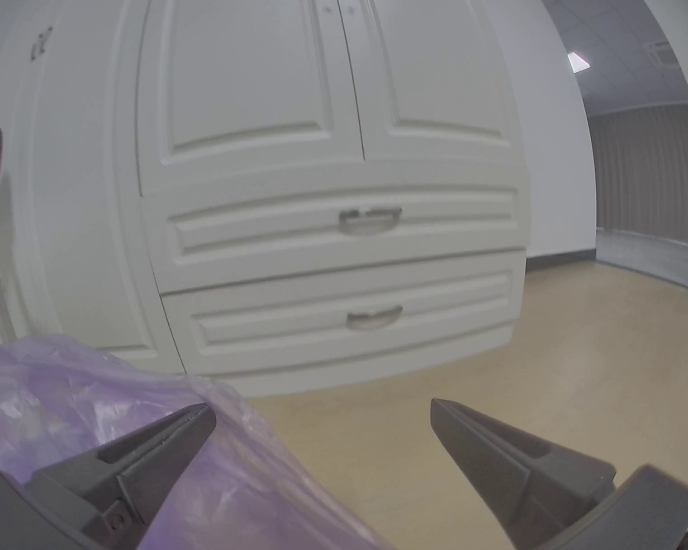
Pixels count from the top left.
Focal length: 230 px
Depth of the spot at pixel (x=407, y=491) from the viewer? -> Around 240 mm.
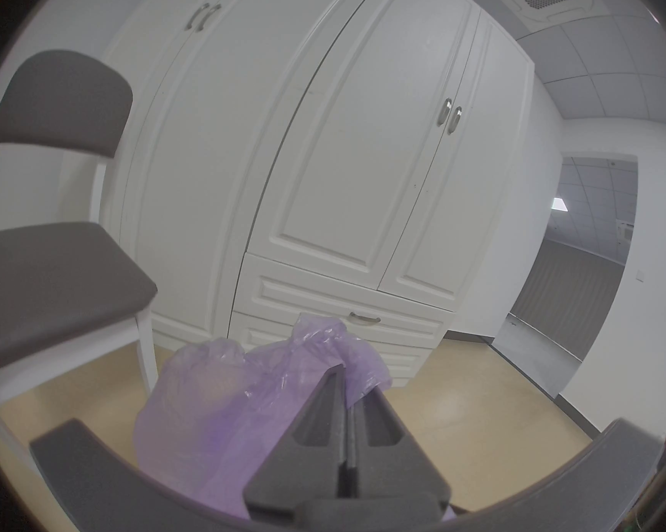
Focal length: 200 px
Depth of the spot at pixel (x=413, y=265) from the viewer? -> Around 605 mm.
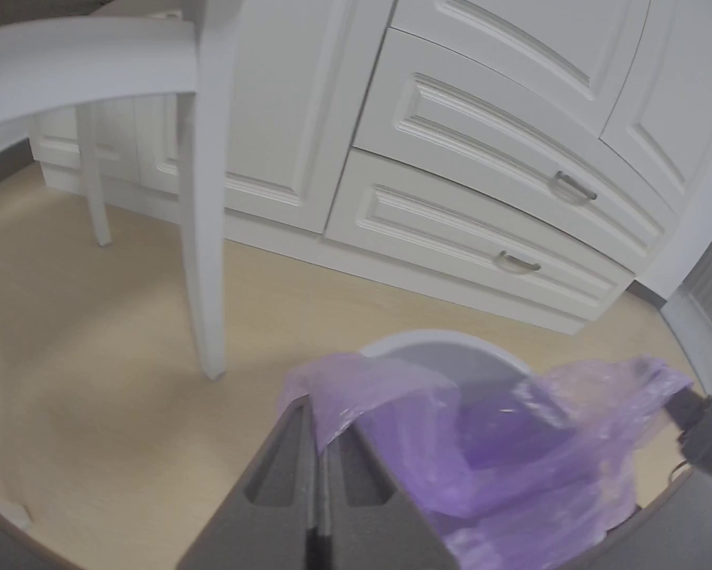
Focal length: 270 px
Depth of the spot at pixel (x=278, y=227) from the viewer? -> Around 509 mm.
